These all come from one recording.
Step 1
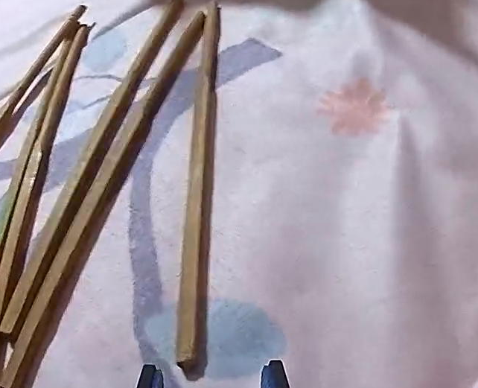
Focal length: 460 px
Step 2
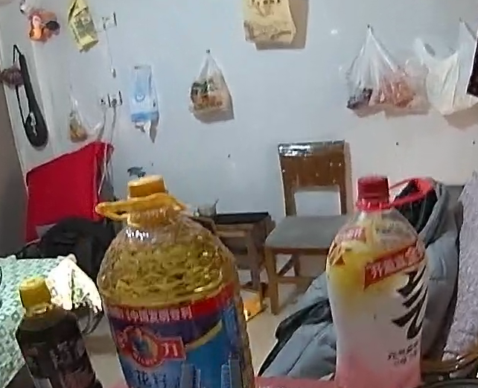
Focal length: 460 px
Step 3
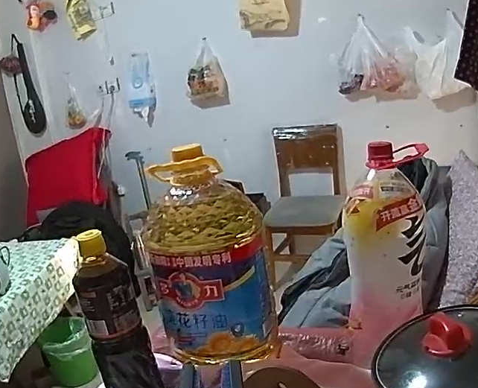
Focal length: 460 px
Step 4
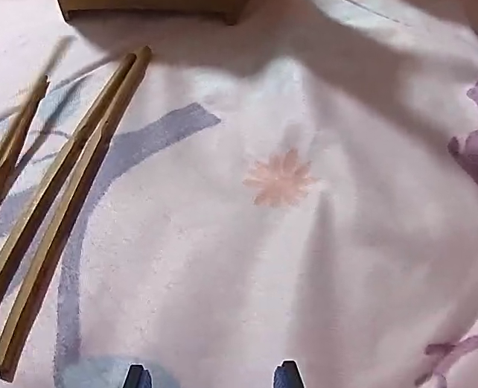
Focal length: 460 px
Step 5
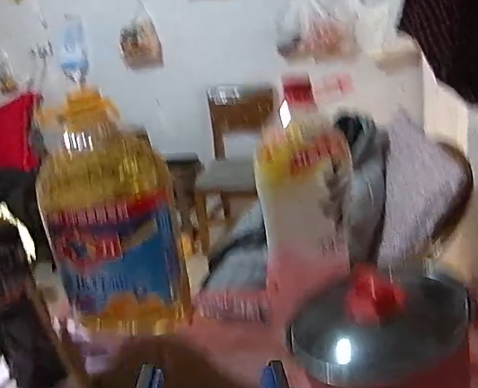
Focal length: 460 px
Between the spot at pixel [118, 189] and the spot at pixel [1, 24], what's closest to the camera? The spot at pixel [118, 189].
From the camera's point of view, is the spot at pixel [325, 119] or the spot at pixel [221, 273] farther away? The spot at pixel [221, 273].
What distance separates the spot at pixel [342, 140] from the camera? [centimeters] 47.0 centimetres.
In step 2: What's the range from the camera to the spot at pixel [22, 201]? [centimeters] 296.3 centimetres.
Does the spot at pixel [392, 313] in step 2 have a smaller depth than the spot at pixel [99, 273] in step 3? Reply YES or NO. YES.
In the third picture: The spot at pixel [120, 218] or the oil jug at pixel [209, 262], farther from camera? The spot at pixel [120, 218].
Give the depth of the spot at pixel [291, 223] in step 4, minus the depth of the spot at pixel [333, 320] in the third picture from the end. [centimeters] -87.6 centimetres.
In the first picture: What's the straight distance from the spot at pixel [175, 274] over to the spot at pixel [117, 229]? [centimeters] 3.1 centimetres.
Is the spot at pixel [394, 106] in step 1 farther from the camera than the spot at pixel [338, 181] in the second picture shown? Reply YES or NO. NO.
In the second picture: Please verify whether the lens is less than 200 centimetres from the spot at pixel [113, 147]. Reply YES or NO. NO.
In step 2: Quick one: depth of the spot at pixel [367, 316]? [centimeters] 40.8 centimetres.
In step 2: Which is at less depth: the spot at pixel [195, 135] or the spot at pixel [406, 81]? The spot at pixel [406, 81].
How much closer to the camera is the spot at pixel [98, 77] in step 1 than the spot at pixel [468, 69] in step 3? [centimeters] 89.3 centimetres.
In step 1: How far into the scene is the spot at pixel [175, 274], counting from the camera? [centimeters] 15.2 centimetres.
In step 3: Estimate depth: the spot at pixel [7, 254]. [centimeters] 198.9 centimetres.
